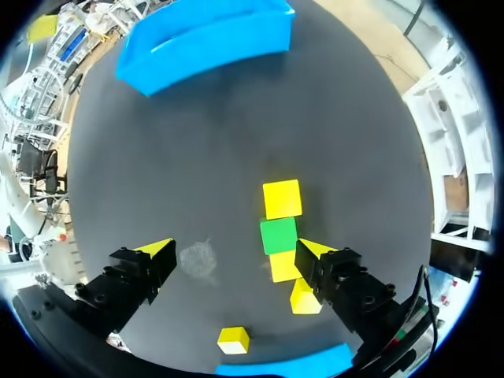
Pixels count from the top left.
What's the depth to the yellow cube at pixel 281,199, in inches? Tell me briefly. The distance between the lens and the yellow cube at pixel 281,199 is 5.1 inches.
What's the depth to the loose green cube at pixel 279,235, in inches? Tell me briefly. The distance between the lens and the loose green cube at pixel 279,235 is 5.0 inches.
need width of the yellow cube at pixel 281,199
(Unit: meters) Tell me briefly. The width of the yellow cube at pixel 281,199 is 0.029 meters.
